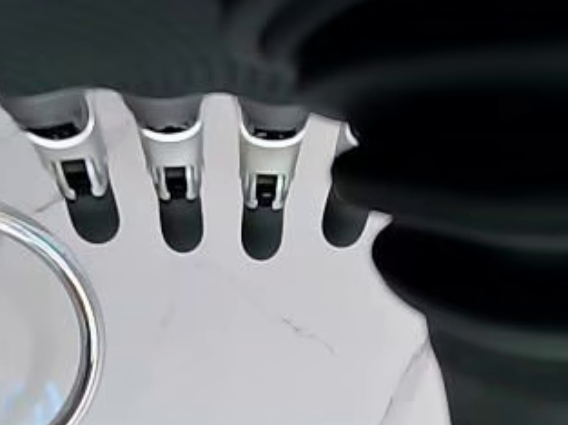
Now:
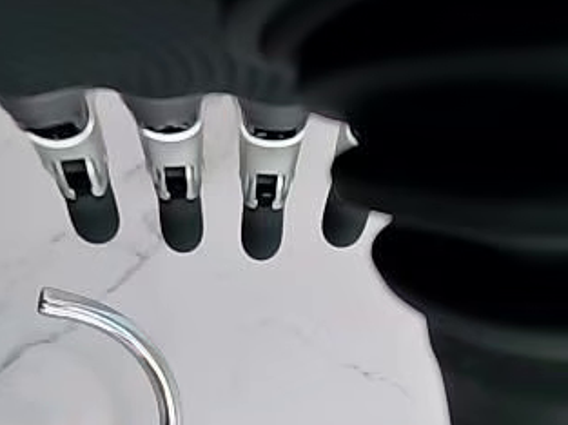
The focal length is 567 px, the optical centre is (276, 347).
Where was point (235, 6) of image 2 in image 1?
on the gripper
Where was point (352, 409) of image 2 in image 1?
[281, 362]
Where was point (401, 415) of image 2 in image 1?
[328, 373]
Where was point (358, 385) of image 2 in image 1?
[289, 340]
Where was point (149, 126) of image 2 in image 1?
on the gripper
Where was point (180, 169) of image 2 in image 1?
on the gripper
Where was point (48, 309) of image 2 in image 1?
out of view
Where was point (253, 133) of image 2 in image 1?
on the gripper
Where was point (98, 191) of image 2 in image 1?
on the gripper
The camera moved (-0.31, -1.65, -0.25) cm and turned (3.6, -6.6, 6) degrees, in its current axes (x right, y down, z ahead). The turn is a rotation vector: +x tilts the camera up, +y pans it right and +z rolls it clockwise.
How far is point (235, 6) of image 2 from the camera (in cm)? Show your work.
Same point in image 1: it moves with the camera, so can't triangulate
Estimated depth ≈ 5.9 cm
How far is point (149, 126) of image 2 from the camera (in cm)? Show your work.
Same point in image 1: it moves with the camera, so can't triangulate
Estimated depth ≈ 11.2 cm
